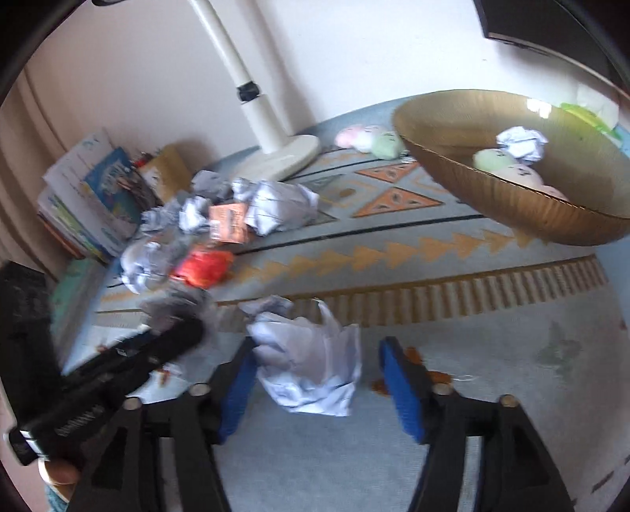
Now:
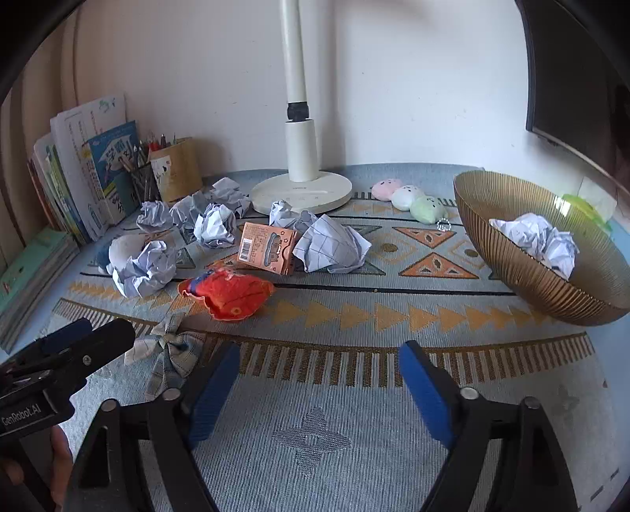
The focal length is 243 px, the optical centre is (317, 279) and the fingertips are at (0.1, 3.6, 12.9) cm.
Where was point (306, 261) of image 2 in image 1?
[258, 226]
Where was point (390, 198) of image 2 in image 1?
[352, 144]
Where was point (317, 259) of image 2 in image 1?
[266, 222]
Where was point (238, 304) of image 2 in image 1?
[205, 276]
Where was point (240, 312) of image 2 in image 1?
[208, 282]
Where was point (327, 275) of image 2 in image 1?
[282, 233]
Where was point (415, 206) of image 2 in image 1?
[376, 146]
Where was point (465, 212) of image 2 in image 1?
[406, 143]
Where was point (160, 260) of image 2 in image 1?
[156, 257]
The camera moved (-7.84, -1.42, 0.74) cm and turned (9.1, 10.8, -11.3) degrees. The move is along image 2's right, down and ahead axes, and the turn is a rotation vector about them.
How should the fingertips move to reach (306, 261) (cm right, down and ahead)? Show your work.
In image 1: (258, 226)
Lens distortion: small
Without the rotation = (258, 226) rotated by (-9.1, -10.8, 11.3) degrees = (218, 248)
Disparity in x = 218 - 306 = -88 px
Pixels from centre = 218 - 317 = -99 px
Depth = (focal length * move right - pixels from centre * move ahead) / disparity = (243 * (-7.84) - (-99) * 0.74) / (-88) = (-1905.12 - (-73.26)) / (-88) = -1831.86 / (-88) = 20.8 cm
Right of the camera = (x - centre x) * depth / focal length = (306 - 317) * 20.8 / 243 = -0.9 cm
Down from the camera = (y - centre y) * depth / focal length = (261 - 279) * 20.8 / 243 = -1.5 cm
Offset = (right, down, depth) - fingertips = (-0.9, -1.5, 20.8) - (0.1, 3.6, 12.9) = (-1.0, -5.1, 7.9) cm
Between the fingers? no
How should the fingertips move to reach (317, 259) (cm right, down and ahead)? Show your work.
In image 1: (266, 222)
Lens distortion: small
Without the rotation = (266, 222) rotated by (-9.1, -10.8, 11.3) degrees = (227, 246)
Disparity in x = 227 - 317 = -90 px
Pixels from centre = 227 - 317 = -90 px
Depth = (focal length * move right - pixels from centre * move ahead) / disparity = (243 * (-7.84) - (-90) * 0.74) / (-90) = (-1905.12 - (-66.6)) / (-90) = -1838.52 / (-90) = 20.4 cm
Right of the camera = (x - centre x) * depth / focal length = (317 - 317) * 20.4 / 243 = 0.0 cm
Down from the camera = (y - centre y) * depth / focal length = (259 - 279) * 20.4 / 243 = -1.7 cm
Offset = (right, down, depth) - fingertips = (0.0, -1.7, 20.4) - (0.1, 3.6, 12.9) = (-0.1, -5.3, 7.5) cm
Between the fingers? no
